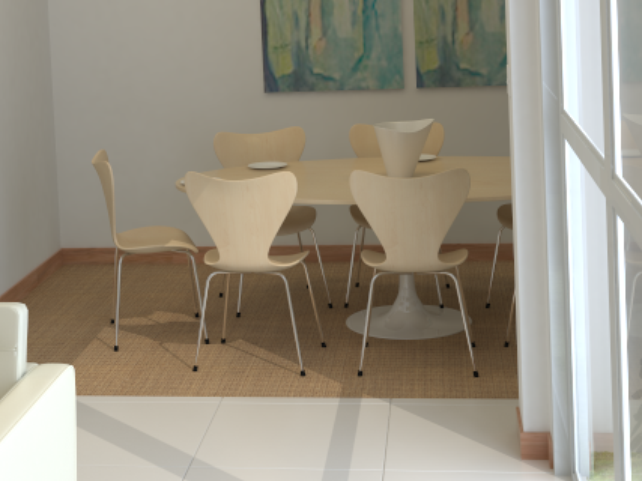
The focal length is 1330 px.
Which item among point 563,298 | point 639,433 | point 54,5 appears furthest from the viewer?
point 54,5

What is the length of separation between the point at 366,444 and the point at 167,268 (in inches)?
125

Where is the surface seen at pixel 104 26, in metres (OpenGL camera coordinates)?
(-1.31, 1.29, -7.94)

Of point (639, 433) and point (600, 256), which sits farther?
point (600, 256)

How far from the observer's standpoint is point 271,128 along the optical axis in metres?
7.98

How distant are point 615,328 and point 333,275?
4513mm

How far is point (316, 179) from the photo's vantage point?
663cm

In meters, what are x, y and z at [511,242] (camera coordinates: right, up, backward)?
(1.11, 0.00, -8.00)

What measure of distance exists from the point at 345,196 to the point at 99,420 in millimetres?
1519

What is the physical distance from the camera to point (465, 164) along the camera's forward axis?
273 inches

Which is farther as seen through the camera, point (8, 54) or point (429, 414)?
point (8, 54)

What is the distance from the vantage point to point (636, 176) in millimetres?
2880

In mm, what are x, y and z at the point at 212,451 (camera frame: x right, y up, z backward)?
(-408, -777, -5113)

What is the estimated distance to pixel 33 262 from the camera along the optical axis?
7.70 metres

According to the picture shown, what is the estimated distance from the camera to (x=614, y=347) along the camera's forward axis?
335 centimetres

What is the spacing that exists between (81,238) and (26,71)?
3.95ft

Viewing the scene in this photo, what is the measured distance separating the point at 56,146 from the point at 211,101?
101 cm

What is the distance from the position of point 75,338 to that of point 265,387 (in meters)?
1.26

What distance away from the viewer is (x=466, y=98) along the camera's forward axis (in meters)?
7.84

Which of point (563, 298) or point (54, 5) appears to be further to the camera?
point (54, 5)

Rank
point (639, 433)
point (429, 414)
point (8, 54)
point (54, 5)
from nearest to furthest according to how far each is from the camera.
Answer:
point (639, 433) < point (429, 414) < point (8, 54) < point (54, 5)

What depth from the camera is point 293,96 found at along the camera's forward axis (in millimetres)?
7930

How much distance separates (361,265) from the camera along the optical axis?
8.01 m
